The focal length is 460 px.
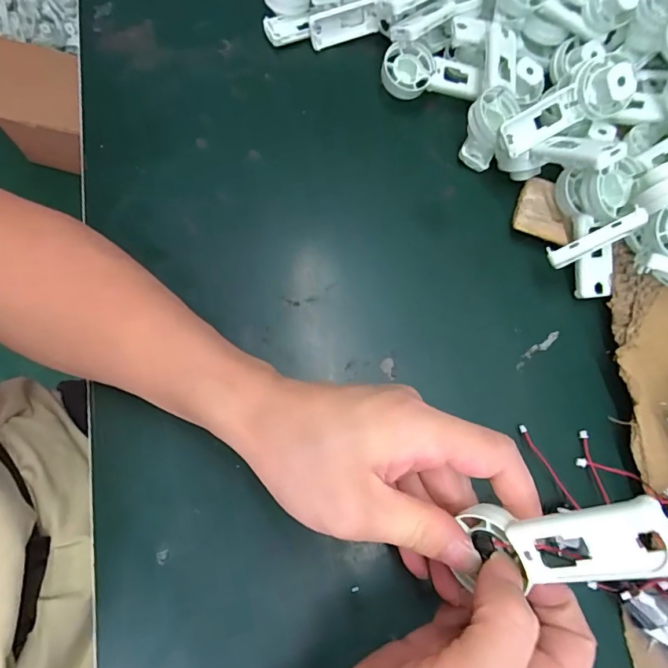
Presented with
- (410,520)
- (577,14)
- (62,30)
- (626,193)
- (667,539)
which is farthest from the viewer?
(62,30)

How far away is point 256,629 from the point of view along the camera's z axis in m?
0.265

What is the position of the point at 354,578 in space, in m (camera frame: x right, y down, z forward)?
(0.012, 0.142, 0.265)

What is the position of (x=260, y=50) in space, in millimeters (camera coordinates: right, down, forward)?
(-62, -238, 383)

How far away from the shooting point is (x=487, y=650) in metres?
0.156

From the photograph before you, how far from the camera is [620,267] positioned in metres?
0.314

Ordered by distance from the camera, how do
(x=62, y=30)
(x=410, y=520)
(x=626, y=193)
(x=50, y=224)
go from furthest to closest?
(x=62, y=30), (x=626, y=193), (x=50, y=224), (x=410, y=520)

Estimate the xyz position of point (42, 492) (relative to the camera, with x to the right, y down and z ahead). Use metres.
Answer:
(-0.212, 0.115, 0.331)

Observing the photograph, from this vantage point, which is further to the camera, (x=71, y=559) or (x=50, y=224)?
(x=71, y=559)

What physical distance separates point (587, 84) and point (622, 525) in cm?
28.5

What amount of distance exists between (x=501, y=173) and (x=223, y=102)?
0.226 m

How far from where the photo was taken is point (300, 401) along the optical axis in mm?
202

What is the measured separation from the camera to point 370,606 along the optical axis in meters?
0.257

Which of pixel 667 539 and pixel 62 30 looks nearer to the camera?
pixel 667 539

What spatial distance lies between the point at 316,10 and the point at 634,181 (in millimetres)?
277

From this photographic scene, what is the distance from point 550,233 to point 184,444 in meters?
0.288

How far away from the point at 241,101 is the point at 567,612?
1.295ft

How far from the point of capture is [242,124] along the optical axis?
36.2 cm

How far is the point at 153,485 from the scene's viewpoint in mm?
280

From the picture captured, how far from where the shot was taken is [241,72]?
0.378m

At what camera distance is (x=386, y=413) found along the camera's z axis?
7.62 inches

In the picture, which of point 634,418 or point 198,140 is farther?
point 198,140

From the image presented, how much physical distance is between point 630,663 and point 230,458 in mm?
257
